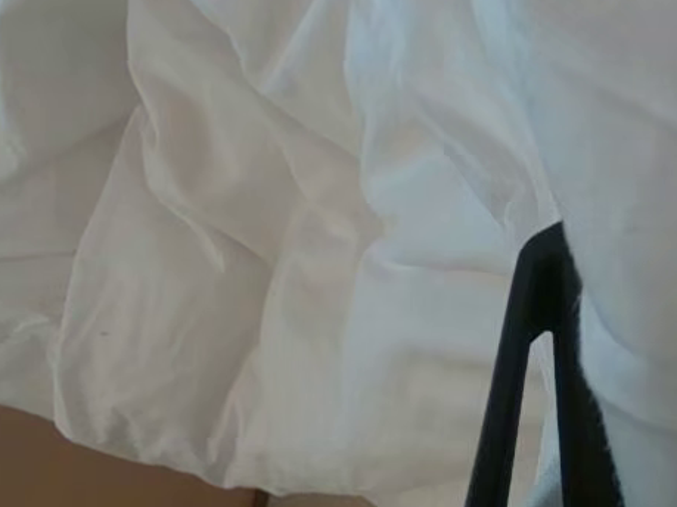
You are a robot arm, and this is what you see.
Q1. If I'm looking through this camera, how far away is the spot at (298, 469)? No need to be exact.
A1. 44 cm

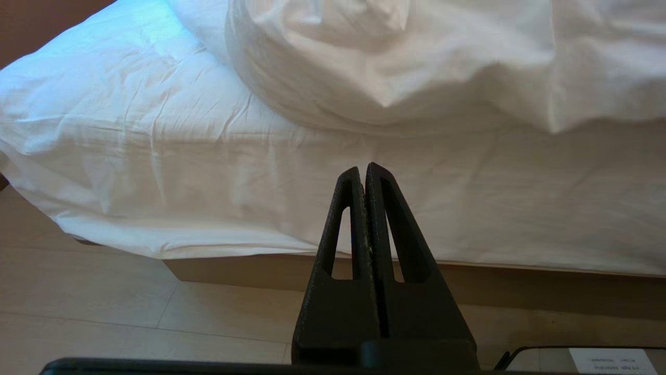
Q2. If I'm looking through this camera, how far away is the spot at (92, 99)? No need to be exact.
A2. 50 cm

